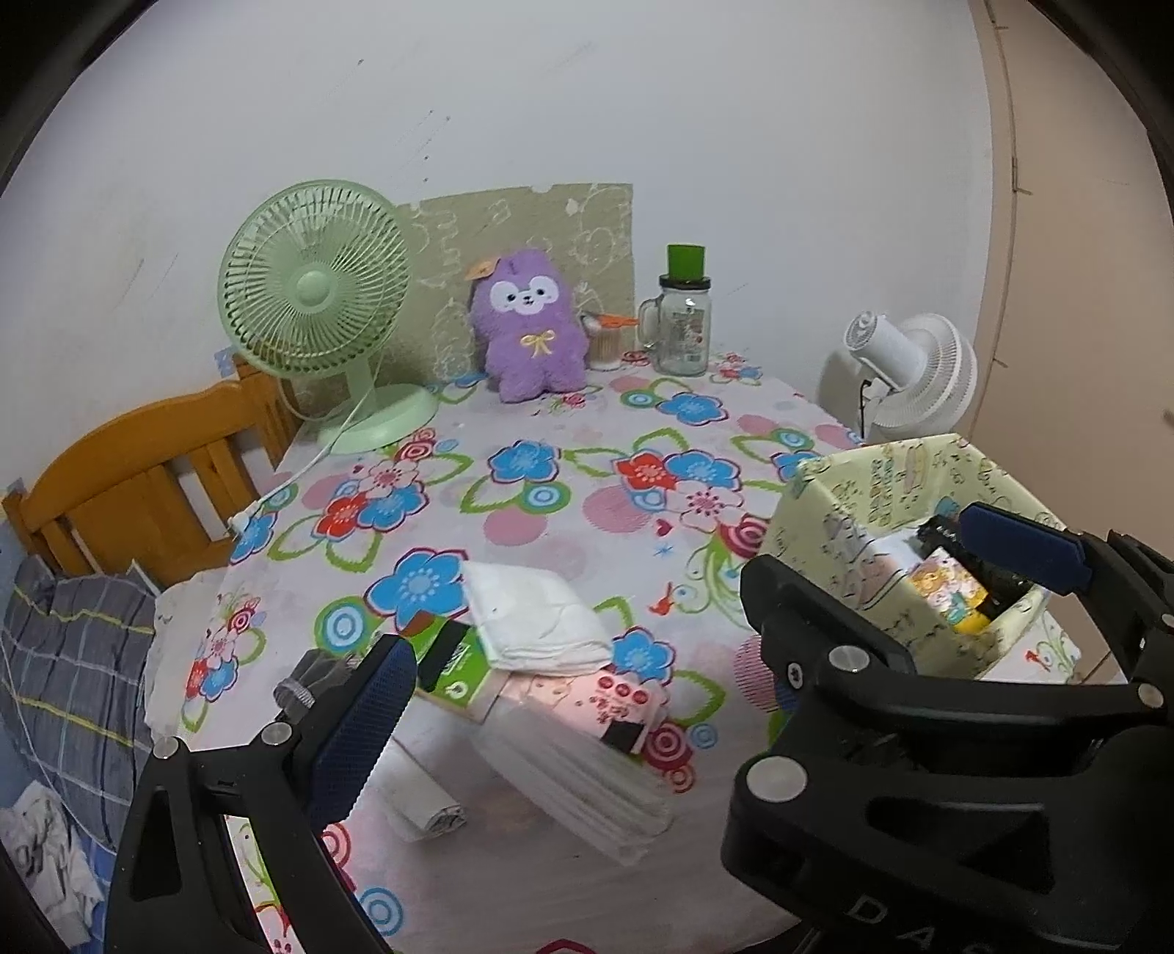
Of the green desk fan and the white cloth at pixel (532, 624), nearest the camera position is the white cloth.
The true width of the white cloth at pixel (532, 624) is 0.076 m.
